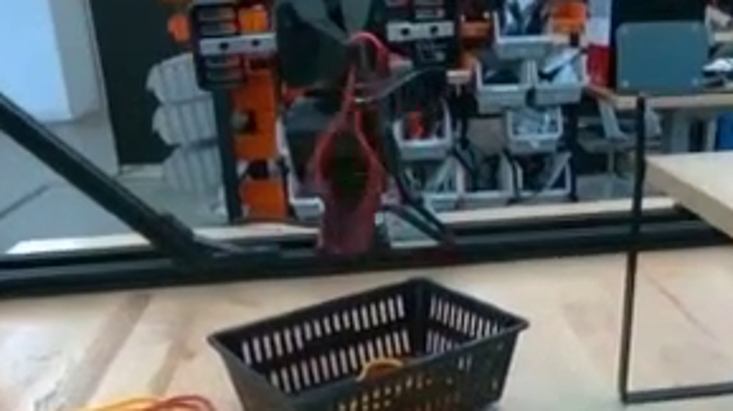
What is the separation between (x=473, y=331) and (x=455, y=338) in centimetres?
2.0

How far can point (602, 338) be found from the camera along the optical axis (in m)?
0.561

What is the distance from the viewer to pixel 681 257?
28.23 inches

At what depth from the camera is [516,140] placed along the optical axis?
2353 millimetres

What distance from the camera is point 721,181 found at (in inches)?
14.91

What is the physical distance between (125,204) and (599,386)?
44.4 centimetres

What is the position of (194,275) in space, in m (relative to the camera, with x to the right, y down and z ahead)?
(-0.149, 0.063, 0.734)

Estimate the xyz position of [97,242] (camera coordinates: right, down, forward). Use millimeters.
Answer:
(-252, 37, 801)

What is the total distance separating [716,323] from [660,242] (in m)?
0.184

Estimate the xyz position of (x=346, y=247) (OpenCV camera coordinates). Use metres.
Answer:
(-0.016, 0.038, 0.731)

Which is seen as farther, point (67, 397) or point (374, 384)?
point (67, 397)

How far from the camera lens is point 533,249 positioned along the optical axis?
29.02 inches

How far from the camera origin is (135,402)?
20.45 inches

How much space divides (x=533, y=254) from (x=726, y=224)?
39.7 centimetres

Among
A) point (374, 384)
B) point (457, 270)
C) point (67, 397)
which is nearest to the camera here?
point (374, 384)

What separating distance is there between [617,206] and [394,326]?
361 millimetres

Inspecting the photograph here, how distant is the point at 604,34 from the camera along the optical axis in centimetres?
235.7

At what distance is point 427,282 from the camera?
0.543m

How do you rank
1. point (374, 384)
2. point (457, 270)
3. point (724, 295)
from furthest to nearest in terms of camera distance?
point (457, 270) > point (724, 295) > point (374, 384)

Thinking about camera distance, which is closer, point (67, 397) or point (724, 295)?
point (67, 397)

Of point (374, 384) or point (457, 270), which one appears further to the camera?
point (457, 270)

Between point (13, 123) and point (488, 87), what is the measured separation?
169.3 cm

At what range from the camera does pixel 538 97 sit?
2286mm
